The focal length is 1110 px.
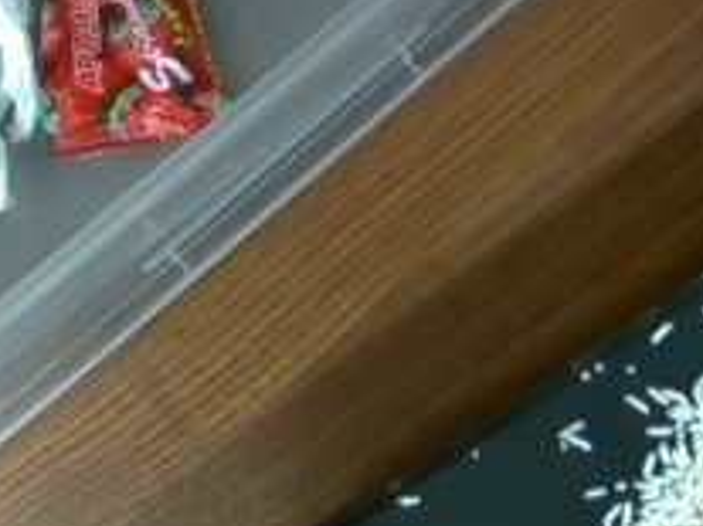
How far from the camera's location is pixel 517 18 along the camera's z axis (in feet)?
1.065

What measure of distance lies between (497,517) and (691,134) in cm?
11.3

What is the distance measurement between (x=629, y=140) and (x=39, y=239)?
166mm

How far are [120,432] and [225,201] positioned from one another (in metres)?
0.076

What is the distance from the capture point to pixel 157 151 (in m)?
0.325

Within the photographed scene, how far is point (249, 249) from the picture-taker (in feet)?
1.067

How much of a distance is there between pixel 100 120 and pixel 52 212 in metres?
0.036

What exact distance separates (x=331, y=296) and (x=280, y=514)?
6.4 cm

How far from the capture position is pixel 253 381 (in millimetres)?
323

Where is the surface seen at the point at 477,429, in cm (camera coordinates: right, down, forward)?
(3.1, 4.5, 31.3)

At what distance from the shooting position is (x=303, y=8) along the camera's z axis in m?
0.326

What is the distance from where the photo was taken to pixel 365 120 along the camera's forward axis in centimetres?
32.4

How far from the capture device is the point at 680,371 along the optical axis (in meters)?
0.315

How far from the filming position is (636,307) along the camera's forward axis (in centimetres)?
32.0

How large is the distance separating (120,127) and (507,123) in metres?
0.106

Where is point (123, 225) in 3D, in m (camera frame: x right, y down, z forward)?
(-0.047, -0.008, 0.225)

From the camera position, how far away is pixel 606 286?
0.321 metres

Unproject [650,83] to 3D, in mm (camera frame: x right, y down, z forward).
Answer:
(75, -47, 322)
